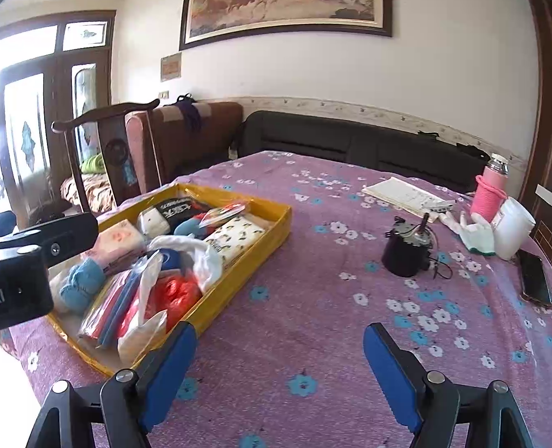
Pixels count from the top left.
What's the front-to-back distance from pixel <335, 391> to pixel <416, 149>, relative to the camera? Reply in plain English.
Answer:
120.3 centimetres behind.
What's the front-to-back distance from pixel <360, 192> to pixel <297, 92>, relative to the camera? Reply in plain English.
Answer:
117.7 centimetres behind.
What's the front-to-back distance from pixel <186, 381> to pixel <132, 287>, relative to the camera? Reply in plain English.
Answer:
3.6 centimetres behind.
How far does the camera sit from pixel <111, 135>? Reply in plain English.
Answer:
75.6 centimetres.
So how far is pixel <186, 381> from pixel <335, 391>? Reply in plain English.
Answer:
It's about 12.1 centimetres.
